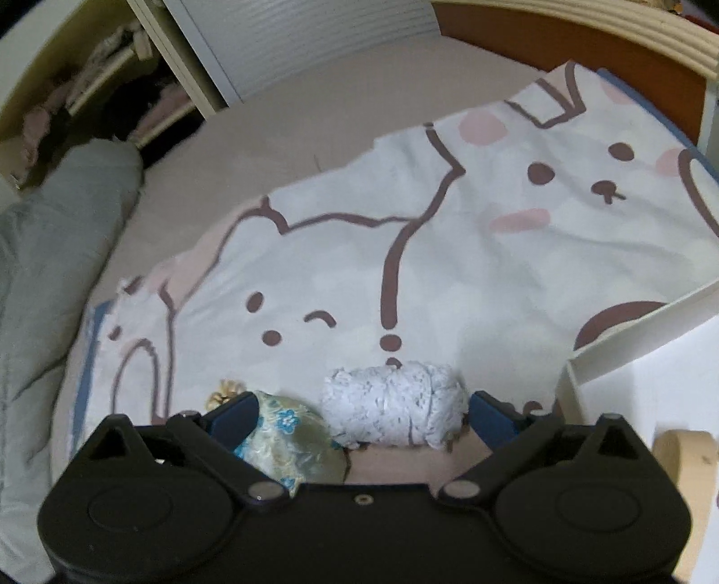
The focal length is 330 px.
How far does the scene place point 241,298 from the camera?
0.960 feet

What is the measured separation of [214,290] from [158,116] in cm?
85.8

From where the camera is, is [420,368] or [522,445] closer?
[522,445]

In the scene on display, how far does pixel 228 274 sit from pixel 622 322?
1.112ft

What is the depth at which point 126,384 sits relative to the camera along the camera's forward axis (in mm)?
305

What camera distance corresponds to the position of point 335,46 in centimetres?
68.0

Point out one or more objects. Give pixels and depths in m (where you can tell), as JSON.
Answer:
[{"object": "cartoon-printed blanket", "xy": [449, 251], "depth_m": 0.229}, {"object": "grey pillow", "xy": [54, 234]}]

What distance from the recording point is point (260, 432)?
0.602 ft

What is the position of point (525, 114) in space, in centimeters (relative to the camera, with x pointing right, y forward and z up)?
(16.3, 27.2, 20.1)

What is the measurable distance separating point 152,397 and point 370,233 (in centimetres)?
26.7

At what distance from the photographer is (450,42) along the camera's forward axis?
1.764ft

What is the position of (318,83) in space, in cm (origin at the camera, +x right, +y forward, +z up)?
(-10.6, 60.8, 50.2)

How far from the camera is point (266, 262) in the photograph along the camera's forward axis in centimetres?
30.8

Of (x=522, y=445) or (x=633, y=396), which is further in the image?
(x=633, y=396)

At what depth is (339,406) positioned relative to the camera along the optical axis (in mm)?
169

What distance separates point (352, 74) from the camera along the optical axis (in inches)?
22.53

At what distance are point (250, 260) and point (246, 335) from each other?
0.089m

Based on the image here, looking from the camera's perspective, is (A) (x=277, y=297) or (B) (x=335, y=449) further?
(A) (x=277, y=297)
